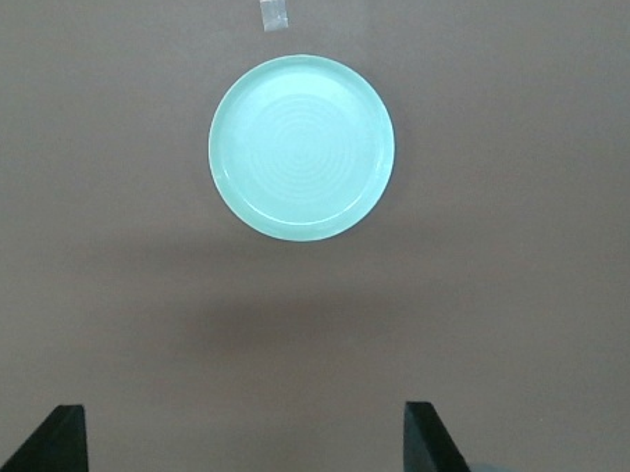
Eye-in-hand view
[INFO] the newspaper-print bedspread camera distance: not visible
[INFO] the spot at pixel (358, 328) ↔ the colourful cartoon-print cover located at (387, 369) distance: colourful cartoon-print cover not visible
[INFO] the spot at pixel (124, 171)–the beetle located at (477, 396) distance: no beetle in view
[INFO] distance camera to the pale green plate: 0.543 m
